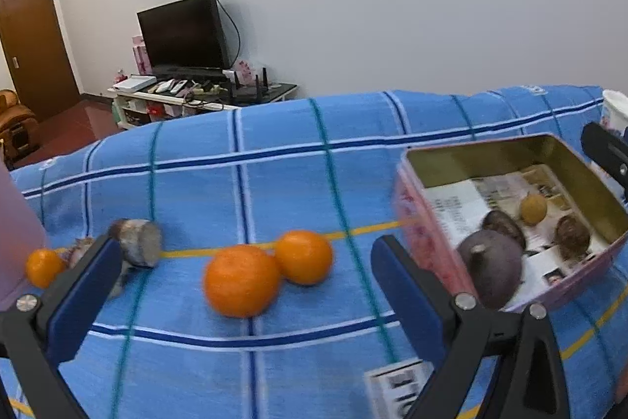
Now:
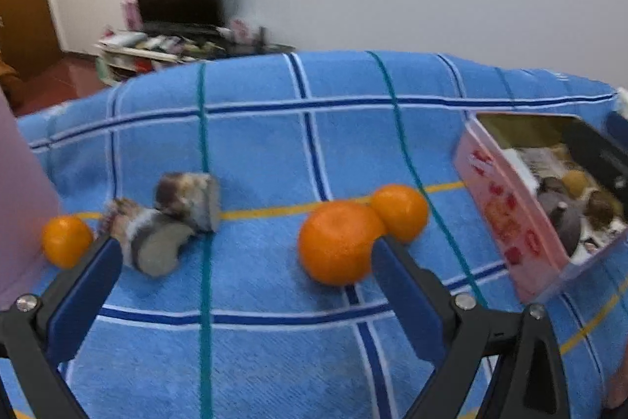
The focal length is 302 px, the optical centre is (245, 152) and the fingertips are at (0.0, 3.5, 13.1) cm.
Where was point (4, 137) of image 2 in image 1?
out of view
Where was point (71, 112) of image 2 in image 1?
[57, 165]
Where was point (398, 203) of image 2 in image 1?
[298, 247]
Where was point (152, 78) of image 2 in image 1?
[118, 138]
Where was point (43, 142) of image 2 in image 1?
[37, 190]
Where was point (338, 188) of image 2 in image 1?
[263, 231]
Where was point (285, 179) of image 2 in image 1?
[216, 224]
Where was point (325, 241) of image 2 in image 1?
[220, 280]
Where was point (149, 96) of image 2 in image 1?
[113, 154]
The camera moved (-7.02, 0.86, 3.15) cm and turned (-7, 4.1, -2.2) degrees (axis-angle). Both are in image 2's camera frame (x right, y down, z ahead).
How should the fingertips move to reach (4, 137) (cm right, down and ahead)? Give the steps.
Match in image 1: out of view, so can't triangulate
Depth by eye ≈ 14.5 cm
Right of the camera ≈ -15.2 cm
Down from the camera ≈ -0.9 cm
Offset = (right, down, depth) - fingertips = (-15.2, -0.9, 14.5) - (0.0, 3.5, 13.1) = (-15.2, -4.4, 1.4) cm
If I closed now, would that point be between the fingertips? no
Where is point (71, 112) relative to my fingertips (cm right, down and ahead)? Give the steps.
Match in image 1: (57, 165)
Lens distortion: too large to triangulate
Depth by eye ≈ 24.7 cm
Right of the camera ≈ -16.3 cm
Down from the camera ≈ -3.8 cm
Offset = (right, down, depth) - fingertips = (-16.3, -3.8, 24.7) - (0.0, 3.5, 13.1) = (-16.3, -7.3, 11.6) cm
If I closed now, would that point be between the fingertips? no
